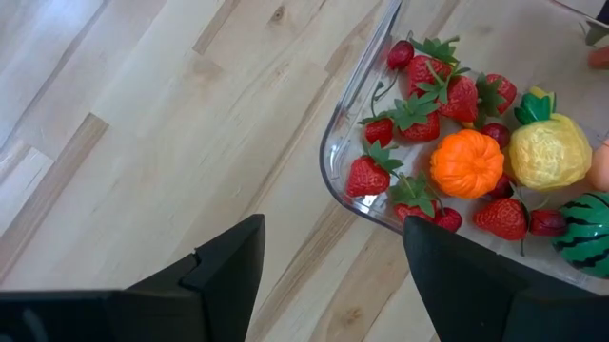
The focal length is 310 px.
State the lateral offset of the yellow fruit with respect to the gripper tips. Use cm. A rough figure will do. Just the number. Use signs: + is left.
-16
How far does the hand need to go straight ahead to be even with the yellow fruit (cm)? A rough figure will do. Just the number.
11
